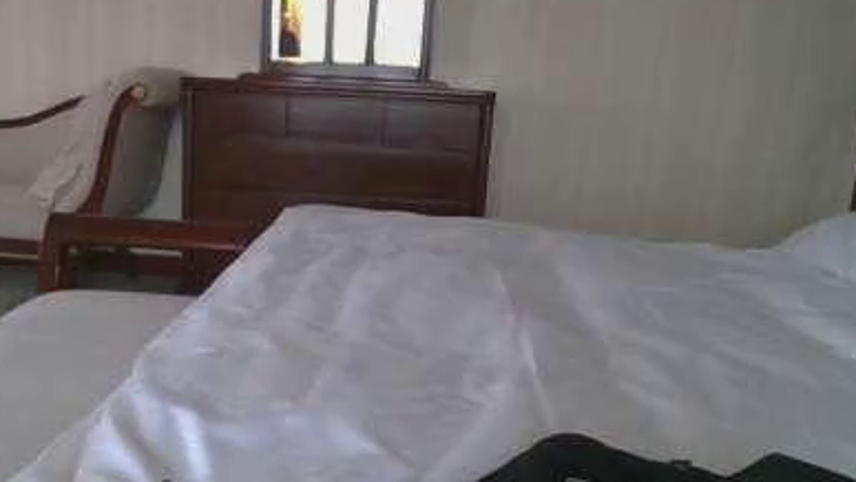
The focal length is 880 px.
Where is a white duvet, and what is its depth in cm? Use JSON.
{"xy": [377, 354], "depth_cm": 90.5}
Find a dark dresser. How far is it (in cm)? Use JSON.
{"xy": [273, 142], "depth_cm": 324.1}
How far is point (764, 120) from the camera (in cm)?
350.3
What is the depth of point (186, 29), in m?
3.600
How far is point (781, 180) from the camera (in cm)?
354.7
